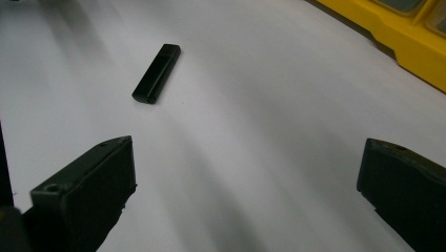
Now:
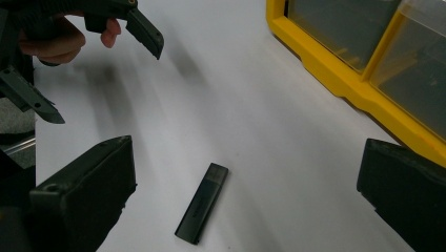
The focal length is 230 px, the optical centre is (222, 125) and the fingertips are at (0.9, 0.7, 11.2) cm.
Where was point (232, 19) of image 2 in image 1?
out of view
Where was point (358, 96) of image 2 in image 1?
out of view
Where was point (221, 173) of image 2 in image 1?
[173, 50]
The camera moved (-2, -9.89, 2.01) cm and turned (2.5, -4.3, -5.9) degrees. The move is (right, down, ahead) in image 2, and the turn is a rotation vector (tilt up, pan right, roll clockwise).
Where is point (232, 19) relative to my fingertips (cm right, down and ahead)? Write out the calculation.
Match in image 1: out of view, so can't triangulate
Depth ~ 31.4 cm
Right of the camera ~ 1.4 cm
Down from the camera ~ -14.7 cm
From the fingertips = (right, down, depth) - fingertips = (1.4, -14.7, 31.4) - (0.9, 0.7, 11.2) = (0.5, -15.4, 20.2) cm
Between the fingers? no
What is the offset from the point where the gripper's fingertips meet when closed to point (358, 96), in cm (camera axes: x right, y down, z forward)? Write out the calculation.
Match in image 1: out of view, so can't triangulate
Depth ~ 19.5 cm
Right of the camera ~ 11.6 cm
Down from the camera ~ -2.6 cm
From the fingertips = (right, down, depth) - fingertips = (11.6, -2.6, 19.5) - (0.9, 0.7, 11.2) = (10.7, -3.3, 8.3) cm
Between the fingers? no
